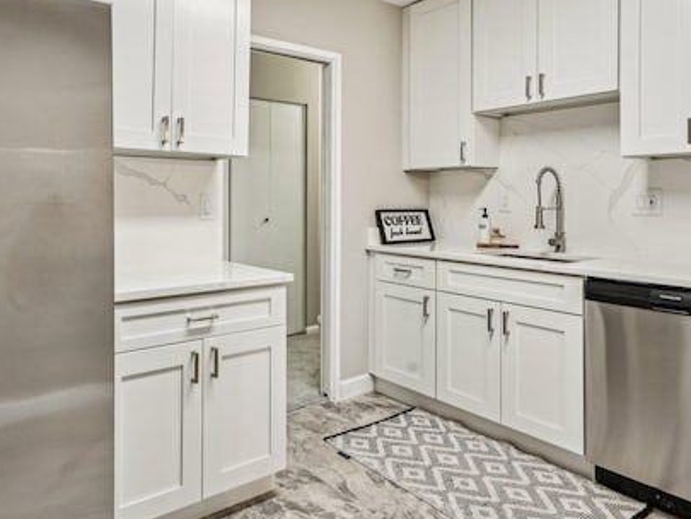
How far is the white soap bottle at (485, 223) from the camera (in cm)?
326.8
